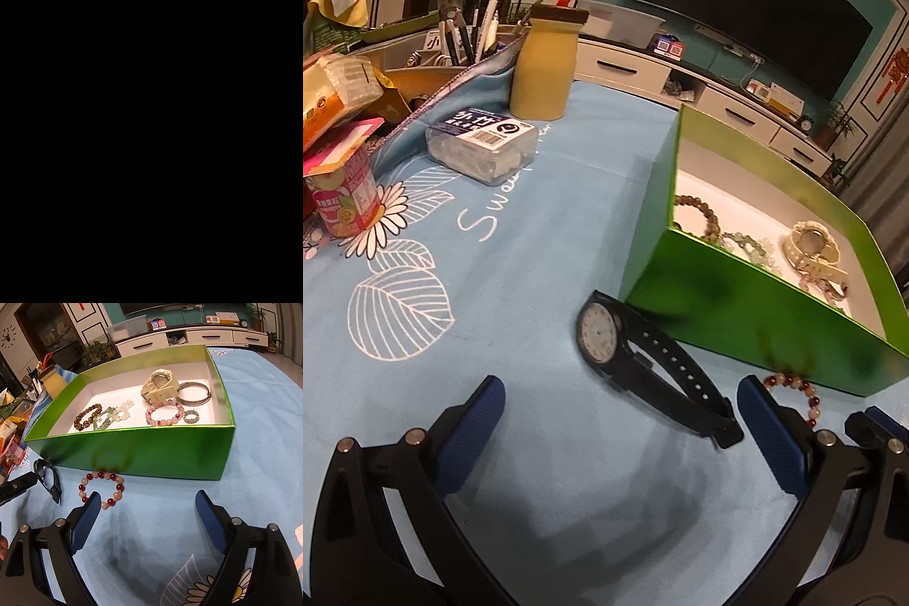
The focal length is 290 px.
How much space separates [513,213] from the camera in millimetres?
185

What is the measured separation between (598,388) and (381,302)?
0.133 meters

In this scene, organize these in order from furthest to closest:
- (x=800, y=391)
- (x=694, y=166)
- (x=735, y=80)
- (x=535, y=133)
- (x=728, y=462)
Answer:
(x=735, y=80) > (x=694, y=166) > (x=535, y=133) > (x=800, y=391) > (x=728, y=462)

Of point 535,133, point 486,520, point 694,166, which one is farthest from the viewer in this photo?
point 694,166

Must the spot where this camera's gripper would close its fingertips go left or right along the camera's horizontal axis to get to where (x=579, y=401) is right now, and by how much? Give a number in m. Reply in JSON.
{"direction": "left", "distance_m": 0.019}

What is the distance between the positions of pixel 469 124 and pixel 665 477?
28.1cm

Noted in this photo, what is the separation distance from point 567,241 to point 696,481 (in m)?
0.165

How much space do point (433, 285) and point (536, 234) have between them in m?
0.074

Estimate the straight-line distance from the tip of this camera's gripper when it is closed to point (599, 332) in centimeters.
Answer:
2.0

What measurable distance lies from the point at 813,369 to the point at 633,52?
1.732m

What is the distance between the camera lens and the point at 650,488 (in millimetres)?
119

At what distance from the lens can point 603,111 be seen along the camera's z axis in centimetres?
32.1

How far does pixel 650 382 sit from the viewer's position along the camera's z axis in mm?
128

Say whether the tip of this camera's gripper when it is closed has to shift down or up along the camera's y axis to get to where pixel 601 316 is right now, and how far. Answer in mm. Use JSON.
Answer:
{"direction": "up", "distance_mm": 25}

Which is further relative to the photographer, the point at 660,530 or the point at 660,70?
the point at 660,70

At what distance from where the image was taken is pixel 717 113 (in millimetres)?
1428

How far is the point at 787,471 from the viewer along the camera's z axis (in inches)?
2.42

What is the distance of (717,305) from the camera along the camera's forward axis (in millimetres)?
131

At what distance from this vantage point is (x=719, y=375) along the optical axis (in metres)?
0.163

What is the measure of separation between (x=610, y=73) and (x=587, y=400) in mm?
1772

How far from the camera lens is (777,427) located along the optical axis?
2.86 inches

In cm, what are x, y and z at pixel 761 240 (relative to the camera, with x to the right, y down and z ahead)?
(15.5, -6.2, 25.2)

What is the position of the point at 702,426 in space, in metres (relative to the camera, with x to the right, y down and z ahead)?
(0.049, 0.064, 0.132)

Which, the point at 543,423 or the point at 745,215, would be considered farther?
the point at 745,215

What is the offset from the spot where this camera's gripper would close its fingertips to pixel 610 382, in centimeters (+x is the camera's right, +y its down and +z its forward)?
(-0.4, 1.0, 1.3)

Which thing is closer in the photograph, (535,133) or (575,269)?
(575,269)

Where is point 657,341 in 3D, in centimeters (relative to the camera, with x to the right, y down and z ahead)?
(2.8, 2.1, 15.3)
